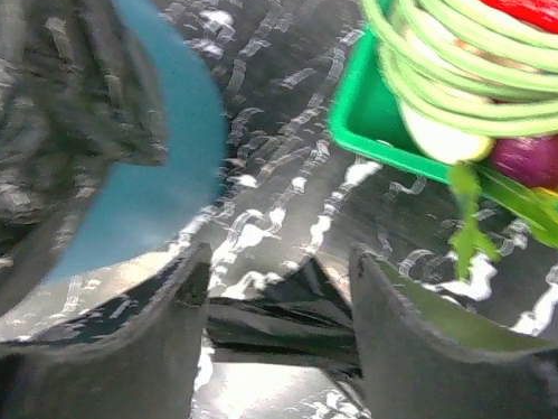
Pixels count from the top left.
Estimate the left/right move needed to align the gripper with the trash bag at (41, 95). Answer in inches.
Roughly 2.8 inches to the left for the trash bag at (41, 95).
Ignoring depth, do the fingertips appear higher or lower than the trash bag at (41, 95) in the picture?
The fingertips are lower in the picture.
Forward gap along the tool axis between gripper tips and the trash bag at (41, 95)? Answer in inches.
That'd be 1.0 inches.
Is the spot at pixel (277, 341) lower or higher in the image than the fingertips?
The spot at pixel (277, 341) is lower in the image.
